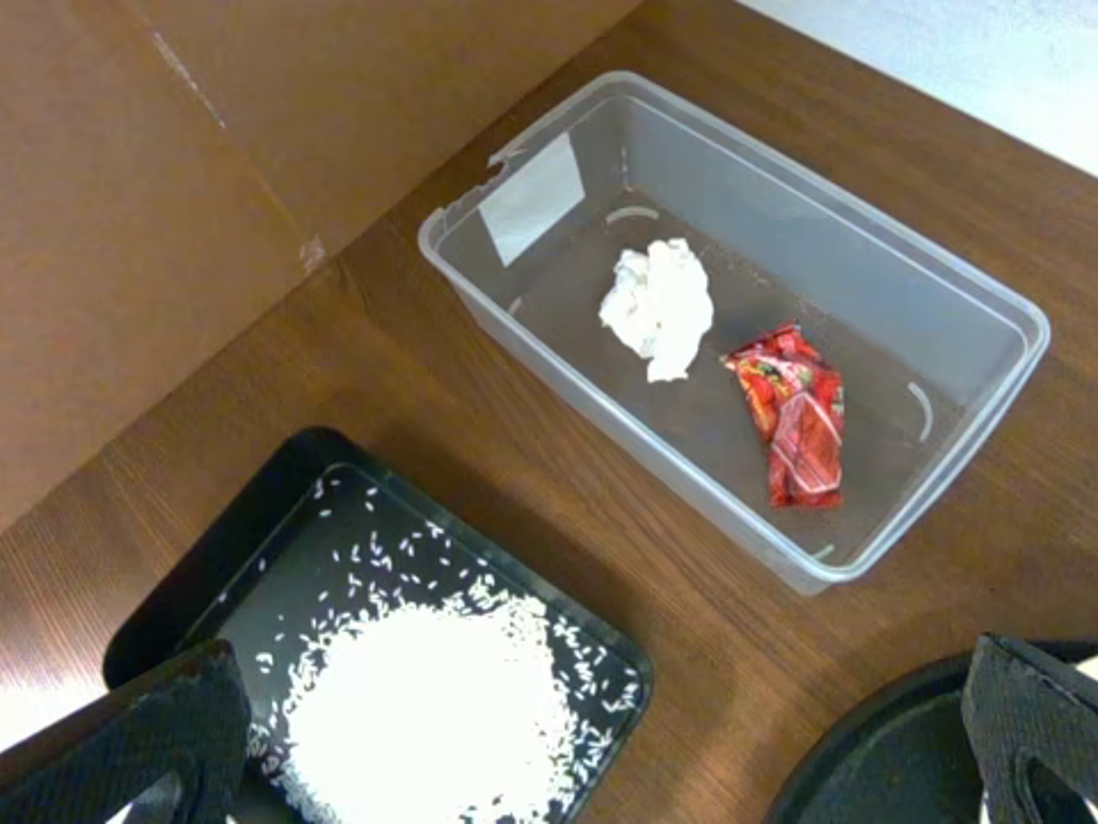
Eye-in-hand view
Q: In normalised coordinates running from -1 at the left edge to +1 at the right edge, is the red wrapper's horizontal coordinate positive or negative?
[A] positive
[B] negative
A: A
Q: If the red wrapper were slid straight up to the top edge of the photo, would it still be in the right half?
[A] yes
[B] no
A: A
